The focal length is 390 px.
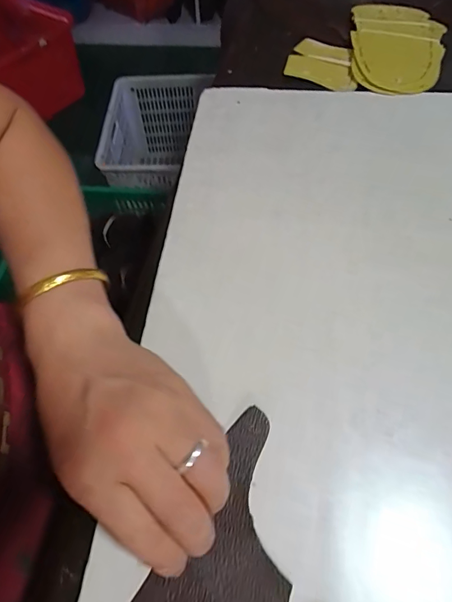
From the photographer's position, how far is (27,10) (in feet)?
5.22

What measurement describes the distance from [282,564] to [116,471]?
10.8 centimetres

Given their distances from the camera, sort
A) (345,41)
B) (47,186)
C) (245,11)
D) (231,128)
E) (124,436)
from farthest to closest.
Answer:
1. (245,11)
2. (345,41)
3. (231,128)
4. (47,186)
5. (124,436)

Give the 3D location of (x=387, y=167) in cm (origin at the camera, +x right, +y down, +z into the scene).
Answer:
(15.6, -13.1, 38.1)

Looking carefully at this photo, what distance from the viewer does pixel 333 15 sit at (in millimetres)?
515

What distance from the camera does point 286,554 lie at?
0.714 ft

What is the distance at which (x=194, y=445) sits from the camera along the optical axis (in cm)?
19.4

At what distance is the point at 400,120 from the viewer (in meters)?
0.41

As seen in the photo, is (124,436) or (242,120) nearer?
(124,436)

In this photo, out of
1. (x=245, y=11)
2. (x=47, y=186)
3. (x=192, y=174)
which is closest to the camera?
(x=47, y=186)

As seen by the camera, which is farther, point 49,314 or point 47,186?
point 47,186

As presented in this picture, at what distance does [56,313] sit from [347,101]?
37.7 cm

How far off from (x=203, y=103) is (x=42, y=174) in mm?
223

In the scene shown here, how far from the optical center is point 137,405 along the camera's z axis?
19.5 cm

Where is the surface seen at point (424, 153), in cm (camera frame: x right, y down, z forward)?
(19.3, -14.5, 38.4)

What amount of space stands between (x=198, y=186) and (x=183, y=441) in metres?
0.24

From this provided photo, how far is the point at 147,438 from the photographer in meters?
0.19

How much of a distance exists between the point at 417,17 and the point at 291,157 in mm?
295

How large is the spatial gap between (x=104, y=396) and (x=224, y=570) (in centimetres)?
11.6

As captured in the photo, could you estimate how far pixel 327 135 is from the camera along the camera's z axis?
0.40 m

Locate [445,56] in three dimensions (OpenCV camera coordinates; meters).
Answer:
(0.252, -0.284, 0.450)

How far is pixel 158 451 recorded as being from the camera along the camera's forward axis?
188mm

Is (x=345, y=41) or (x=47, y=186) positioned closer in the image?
(x=47, y=186)
